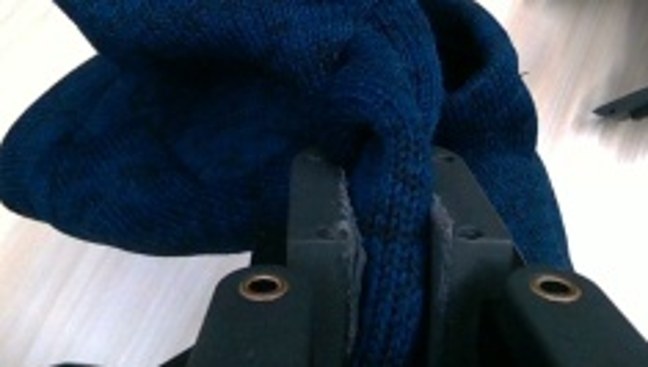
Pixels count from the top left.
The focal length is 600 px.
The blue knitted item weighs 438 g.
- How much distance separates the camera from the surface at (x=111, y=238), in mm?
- ~147 millimetres.
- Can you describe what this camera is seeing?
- A dark blue knitted fabric item is pinched between two black gripper jaws in the foreground. It drapes over both sides of the jaws above a pale, wood-like surface. Part of a dark object shows at the right edge.
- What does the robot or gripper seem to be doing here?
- It seems to be gripping a piece of knitted fabric, perhaps to pick it up or move it.
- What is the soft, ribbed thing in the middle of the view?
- A knitted item, perhaps a garment
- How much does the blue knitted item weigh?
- 438 g
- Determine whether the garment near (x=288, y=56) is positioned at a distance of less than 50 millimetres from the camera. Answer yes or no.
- No.
